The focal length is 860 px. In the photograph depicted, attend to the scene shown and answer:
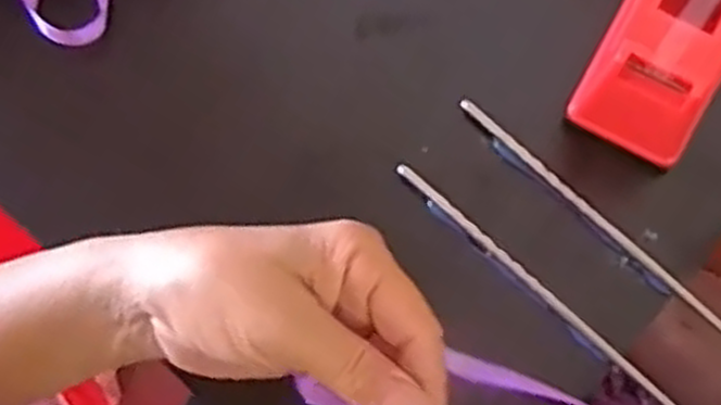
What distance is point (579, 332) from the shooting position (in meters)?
0.41

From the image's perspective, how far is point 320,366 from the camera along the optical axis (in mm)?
297

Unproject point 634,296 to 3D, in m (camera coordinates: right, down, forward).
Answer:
(0.137, 0.048, 0.417)

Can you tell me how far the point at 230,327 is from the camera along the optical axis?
0.29 meters

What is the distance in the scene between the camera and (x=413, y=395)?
0.30 meters

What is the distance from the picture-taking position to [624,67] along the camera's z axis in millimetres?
399

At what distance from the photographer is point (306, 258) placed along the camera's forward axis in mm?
311

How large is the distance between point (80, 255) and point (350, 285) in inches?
4.13

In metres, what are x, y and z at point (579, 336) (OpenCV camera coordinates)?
(0.109, 0.067, 0.415)

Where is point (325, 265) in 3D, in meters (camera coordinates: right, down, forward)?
(-0.012, 0.024, 0.311)

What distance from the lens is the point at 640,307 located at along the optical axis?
16.44 inches

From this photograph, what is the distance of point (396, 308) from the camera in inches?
12.33

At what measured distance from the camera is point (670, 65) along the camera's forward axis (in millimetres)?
390
